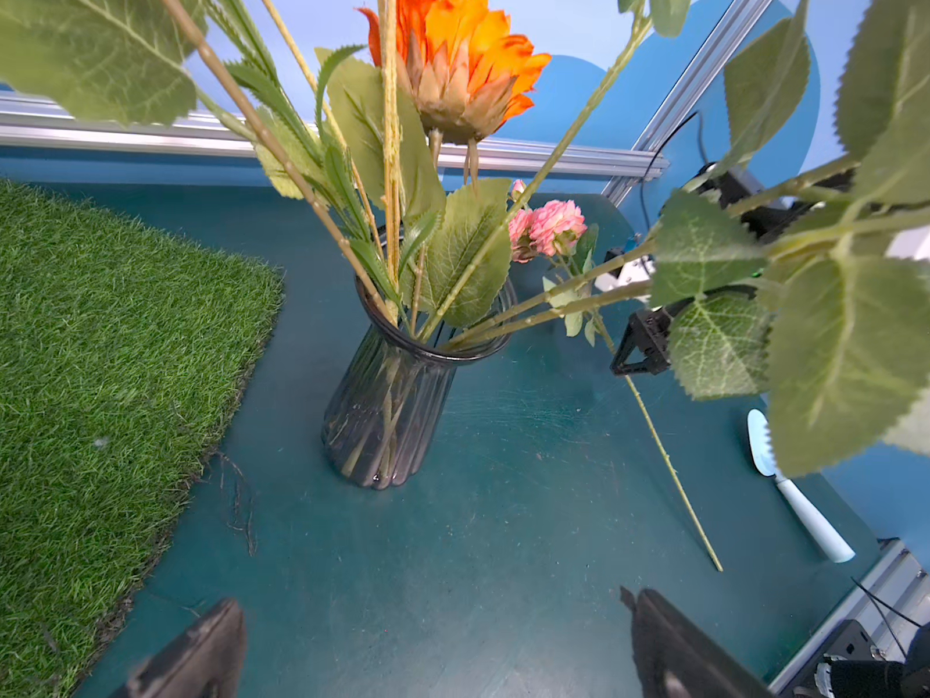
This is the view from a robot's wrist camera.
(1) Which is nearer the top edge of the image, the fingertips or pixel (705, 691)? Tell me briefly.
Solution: The fingertips are closer to the top edge than pixel (705, 691).
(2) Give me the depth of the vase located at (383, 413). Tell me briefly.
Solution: I'd estimate 279 millimetres.
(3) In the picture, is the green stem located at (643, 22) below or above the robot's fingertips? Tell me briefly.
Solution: In the picture, the green stem located at (643, 22) is above the robot's fingertips.
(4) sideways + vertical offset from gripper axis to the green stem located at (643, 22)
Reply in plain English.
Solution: 96 millimetres to the right and 144 millimetres up in the end effector's frame.
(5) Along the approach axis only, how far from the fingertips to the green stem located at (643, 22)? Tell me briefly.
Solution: Approx. 168 millimetres.
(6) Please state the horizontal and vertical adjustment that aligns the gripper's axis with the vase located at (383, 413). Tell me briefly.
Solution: Move 38 millimetres to the left and 59 millimetres down.
